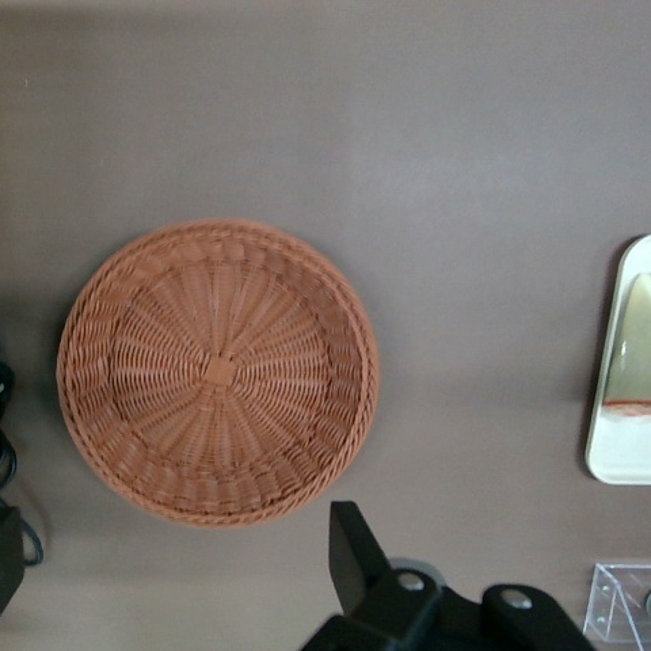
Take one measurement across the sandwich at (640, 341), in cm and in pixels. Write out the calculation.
True size ≈ 14.8 cm
Opposite edges: (640, 274), (640, 415)
Size in the image = 415 - 274 = 141 px
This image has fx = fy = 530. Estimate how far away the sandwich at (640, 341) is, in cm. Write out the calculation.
Depth = focal length · true size / size in the image = 530 · 14.8 / 141 = 55.6 cm
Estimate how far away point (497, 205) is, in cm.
50.6
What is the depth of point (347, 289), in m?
0.462
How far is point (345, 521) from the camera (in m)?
0.132
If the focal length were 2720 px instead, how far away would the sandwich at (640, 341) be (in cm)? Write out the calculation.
Depth = focal length · true size / size in the image = 2720 · 14.8 / 141 = 285.5 cm
